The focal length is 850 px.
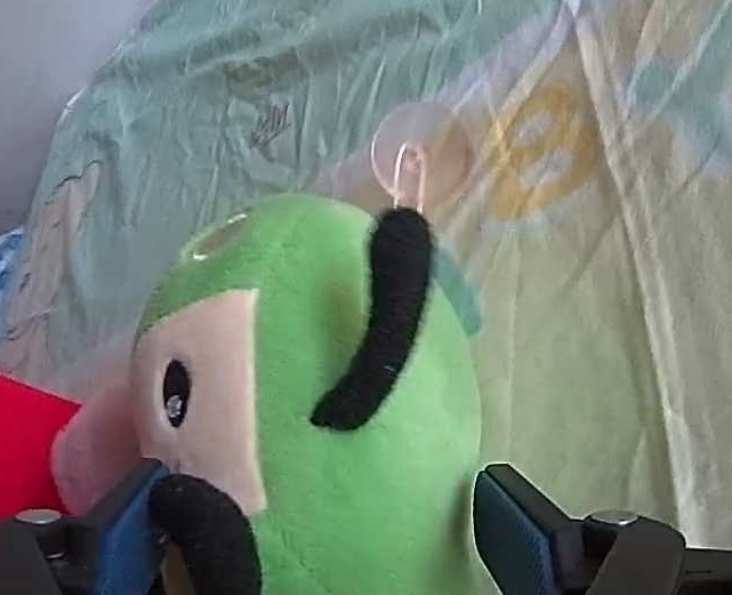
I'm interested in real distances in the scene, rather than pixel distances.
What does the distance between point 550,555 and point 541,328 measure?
9.4cm

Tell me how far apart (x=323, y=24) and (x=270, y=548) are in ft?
0.849

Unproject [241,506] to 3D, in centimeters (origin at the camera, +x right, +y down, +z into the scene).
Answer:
(-2.0, 3.4, 13.6)

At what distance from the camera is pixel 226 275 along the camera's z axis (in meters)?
0.159

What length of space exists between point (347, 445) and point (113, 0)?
57.7cm

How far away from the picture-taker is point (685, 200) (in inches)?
6.62

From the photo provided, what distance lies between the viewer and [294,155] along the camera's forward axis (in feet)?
1.054

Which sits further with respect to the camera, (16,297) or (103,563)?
(16,297)

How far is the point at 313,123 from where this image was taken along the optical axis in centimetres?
31.8

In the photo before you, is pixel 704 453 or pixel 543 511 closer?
pixel 543 511

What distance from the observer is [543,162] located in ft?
0.683

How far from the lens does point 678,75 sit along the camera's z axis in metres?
0.180

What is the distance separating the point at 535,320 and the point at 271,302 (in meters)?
0.068

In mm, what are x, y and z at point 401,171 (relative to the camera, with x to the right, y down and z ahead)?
(11, -38, 257)

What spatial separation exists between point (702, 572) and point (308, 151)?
0.247 metres

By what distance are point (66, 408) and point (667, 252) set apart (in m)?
0.236

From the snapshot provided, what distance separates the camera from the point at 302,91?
33.8 cm

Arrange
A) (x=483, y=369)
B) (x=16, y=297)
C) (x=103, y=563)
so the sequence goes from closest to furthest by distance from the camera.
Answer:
(x=103, y=563) < (x=483, y=369) < (x=16, y=297)

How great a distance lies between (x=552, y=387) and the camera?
181 millimetres

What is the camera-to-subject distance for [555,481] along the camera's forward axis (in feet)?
0.560

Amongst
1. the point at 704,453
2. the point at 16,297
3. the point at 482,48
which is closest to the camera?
the point at 704,453

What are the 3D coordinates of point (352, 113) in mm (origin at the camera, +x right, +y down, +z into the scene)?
(-5, -65, 296)
